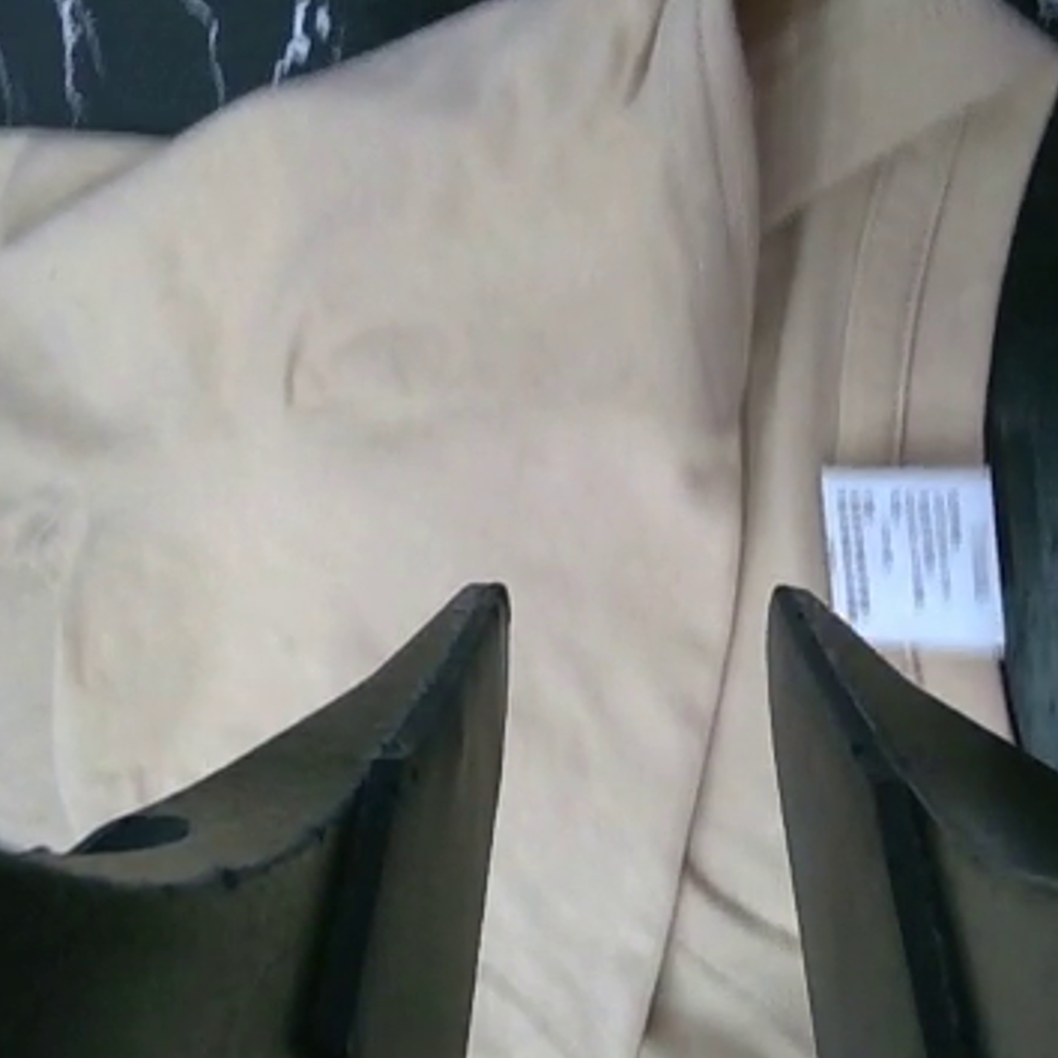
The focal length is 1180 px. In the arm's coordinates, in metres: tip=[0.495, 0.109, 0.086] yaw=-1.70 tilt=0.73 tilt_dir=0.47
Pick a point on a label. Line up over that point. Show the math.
Label: pixel (907, 533)
Where the gripper would land: (805, 476)
Offset right in the picture ≈ 0.019 m
Offset up in the picture ≈ -0.007 m
Picture right, in the arm's axes = (cos(yaw), sin(yaw)) = (cos(-1.70), sin(-1.70)) = (-0.129, -0.992)
Picture up, in the arm's axes = (-sin(yaw), cos(yaw)) = (0.992, -0.129)
Move = offset right × picture right + offset up × picture up = 0.019 × (-0.129, -0.992) + (-0.007) × (0.992, -0.129) = (-0.009, -0.018) m
Goal = tip + move = (0.495, 0.109) + (-0.009, -0.018) = (0.486, 0.091) m
Distance to move = √((-0.009)² + (-0.018)²) = 0.02012 m
Lined up already (within 0.02 m)? 0.02012 ≥ 0.02, so no
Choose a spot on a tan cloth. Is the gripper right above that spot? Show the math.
Tan cloth: pixel (88, 446)
Where the gripper would land: (805, 476)
Offset right in the picture ≈ -0.192 m
Offset up in the picture ≈ -0.019 m, after correcting for the viewing angle (in raw pixels, the point is above the landing spot)
Picture right, in the arm's axes = (cos(yaw), sin(yaw)) = (cos(-1.70), sin(-1.70)) = (-0.129, -0.992)
Picture up, in the arm's axes = (-sin(yaw), cos(yaw)) = (0.992, -0.129)
Move = offset right × picture right + offset up × picture up = -0.192 × (-0.129, -0.992) + (-0.019) × (0.992, -0.129) = (0.006, 0.193) m
Goal = tip + move = (0.495, 0.109) + (0.006, 0.193) = (0.501, 0.302) m
Distance to move = √(0.006² + 0.193²) = 0.193 m
Lined up (within 0.02 m)? 0.193 ≥ 0.02, so no
